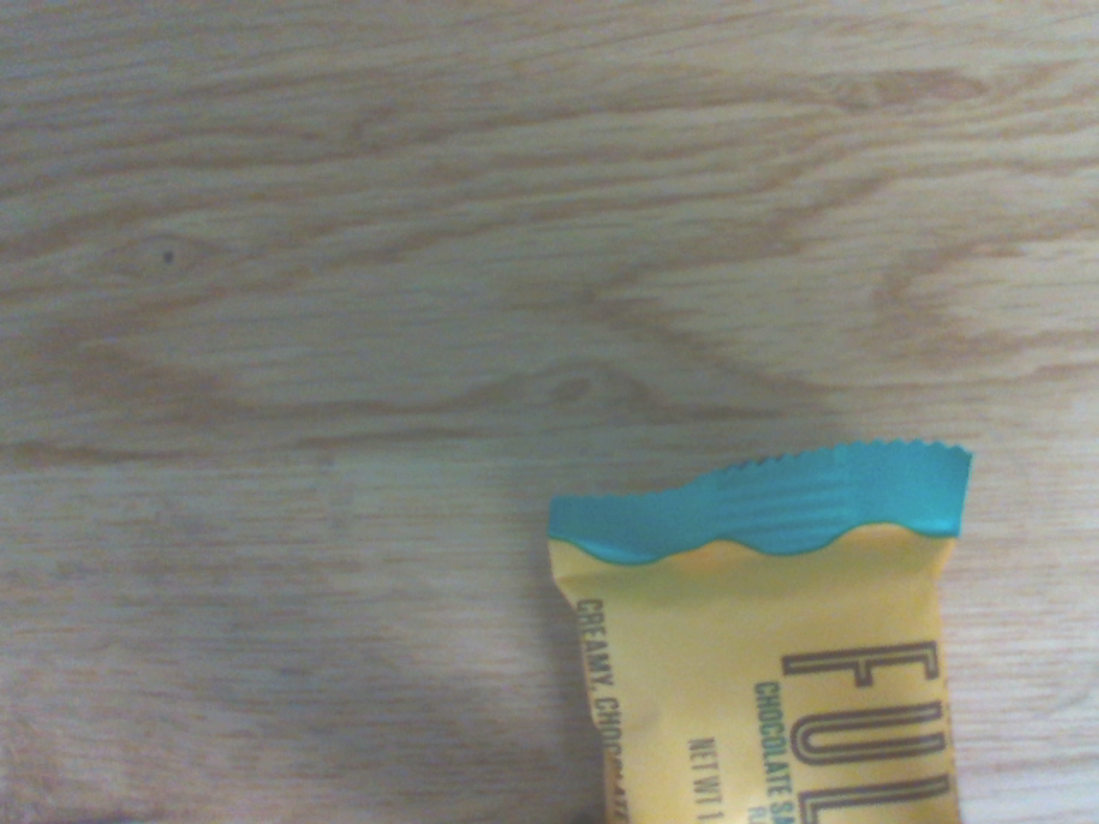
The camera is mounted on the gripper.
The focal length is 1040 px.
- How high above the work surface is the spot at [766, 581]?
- 17 mm.
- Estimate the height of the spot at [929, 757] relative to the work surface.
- 18 mm.
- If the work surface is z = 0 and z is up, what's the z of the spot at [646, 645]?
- 17 mm.
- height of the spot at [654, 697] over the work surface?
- 18 mm.
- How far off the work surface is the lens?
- 153 mm.
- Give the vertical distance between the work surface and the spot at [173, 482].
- 0 mm.
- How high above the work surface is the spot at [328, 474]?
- 0 mm.
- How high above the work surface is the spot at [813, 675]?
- 19 mm.
